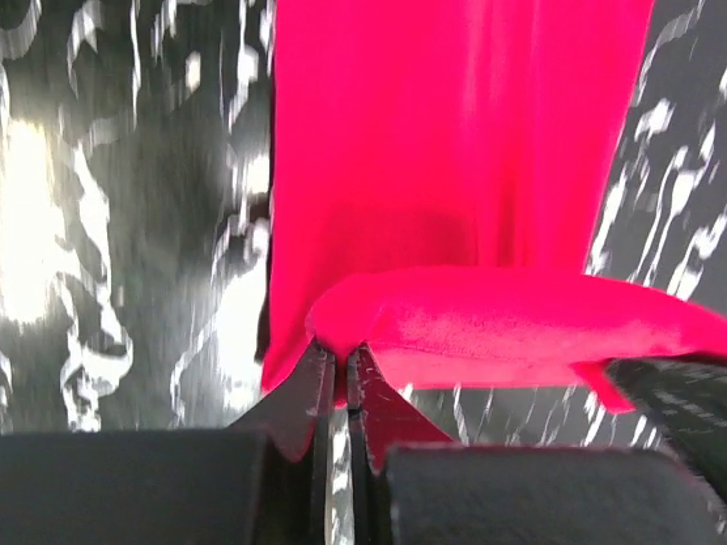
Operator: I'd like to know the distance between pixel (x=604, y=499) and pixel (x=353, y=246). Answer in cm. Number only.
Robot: 20.1
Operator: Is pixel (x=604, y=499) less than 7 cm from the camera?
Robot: yes
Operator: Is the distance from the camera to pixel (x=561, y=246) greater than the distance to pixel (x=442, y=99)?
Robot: yes
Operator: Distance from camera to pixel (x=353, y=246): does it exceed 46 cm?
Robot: no
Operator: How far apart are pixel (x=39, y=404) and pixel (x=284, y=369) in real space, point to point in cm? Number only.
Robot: 10.6
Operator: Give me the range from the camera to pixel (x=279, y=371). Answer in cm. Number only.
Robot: 23.9
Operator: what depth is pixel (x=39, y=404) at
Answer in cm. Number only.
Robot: 21.1
